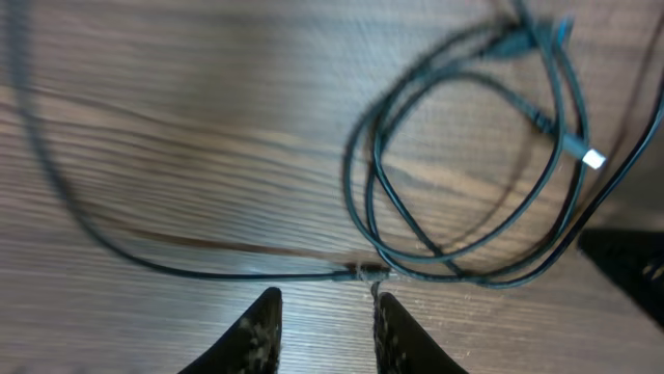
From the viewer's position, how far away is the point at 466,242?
0.225m

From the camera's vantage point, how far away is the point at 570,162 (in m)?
0.218

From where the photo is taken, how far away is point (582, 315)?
26.0 cm

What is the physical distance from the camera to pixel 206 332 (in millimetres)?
216

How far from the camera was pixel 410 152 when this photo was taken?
7.87 inches

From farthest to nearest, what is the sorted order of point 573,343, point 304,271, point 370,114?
point 573,343, point 304,271, point 370,114

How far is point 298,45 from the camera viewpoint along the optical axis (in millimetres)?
174

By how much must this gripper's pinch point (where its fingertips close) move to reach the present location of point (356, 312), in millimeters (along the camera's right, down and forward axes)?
(17, 51, 133)

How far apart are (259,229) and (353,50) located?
114 mm

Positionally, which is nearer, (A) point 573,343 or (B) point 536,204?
(B) point 536,204

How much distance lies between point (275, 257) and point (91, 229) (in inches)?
4.07

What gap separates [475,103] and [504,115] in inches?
0.84

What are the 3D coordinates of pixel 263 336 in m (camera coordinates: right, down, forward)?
(-0.015, 0.032, 0.071)

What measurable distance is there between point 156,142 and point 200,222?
0.050 m

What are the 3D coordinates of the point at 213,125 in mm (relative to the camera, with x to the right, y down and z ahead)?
(-64, -33, 180)

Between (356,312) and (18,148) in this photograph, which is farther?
(356,312)

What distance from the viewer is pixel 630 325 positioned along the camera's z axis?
0.887 ft

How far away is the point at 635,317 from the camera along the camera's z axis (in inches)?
10.56

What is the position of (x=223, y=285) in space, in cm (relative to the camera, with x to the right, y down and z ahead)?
(-6.8, 6.0, 20.8)

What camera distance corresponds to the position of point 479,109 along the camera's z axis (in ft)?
0.650

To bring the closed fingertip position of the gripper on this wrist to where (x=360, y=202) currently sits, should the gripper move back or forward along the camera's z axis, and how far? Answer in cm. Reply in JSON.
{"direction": "forward", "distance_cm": 11.0}

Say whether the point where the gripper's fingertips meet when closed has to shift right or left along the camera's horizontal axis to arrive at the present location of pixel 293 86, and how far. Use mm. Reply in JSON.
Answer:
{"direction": "left", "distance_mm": 20}

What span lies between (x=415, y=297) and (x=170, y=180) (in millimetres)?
173

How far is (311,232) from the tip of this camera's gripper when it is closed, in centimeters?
11.2

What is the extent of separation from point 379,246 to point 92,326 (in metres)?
0.183

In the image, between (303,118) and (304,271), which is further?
(304,271)

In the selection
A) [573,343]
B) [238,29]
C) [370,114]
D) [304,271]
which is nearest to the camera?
[238,29]
